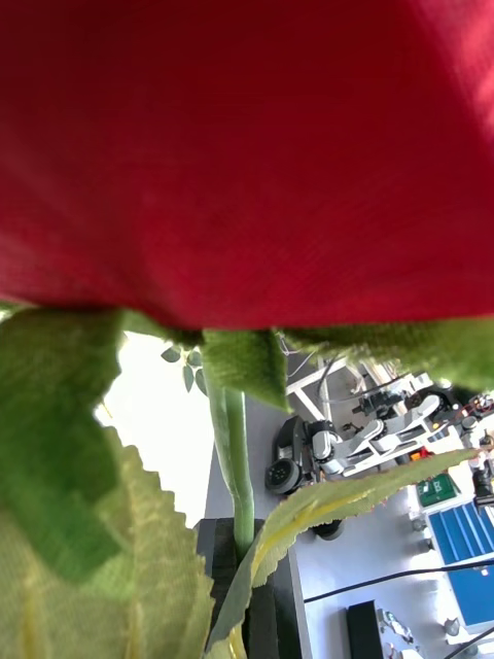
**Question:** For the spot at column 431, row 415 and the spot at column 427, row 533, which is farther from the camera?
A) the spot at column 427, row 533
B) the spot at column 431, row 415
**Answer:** A

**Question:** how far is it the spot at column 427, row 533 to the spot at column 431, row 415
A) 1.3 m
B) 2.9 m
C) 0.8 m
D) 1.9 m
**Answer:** B

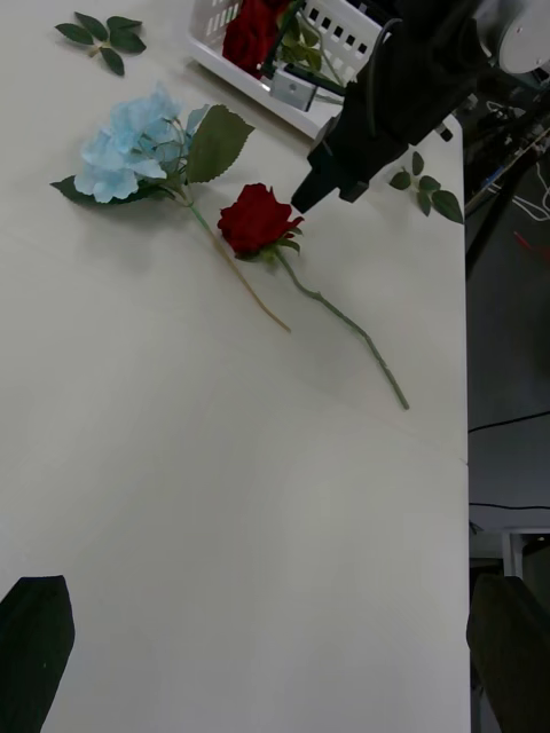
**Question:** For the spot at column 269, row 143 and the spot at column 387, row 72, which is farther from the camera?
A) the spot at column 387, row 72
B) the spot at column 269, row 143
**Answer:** B

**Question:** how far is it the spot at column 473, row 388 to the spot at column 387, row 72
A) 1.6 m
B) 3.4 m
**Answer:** A

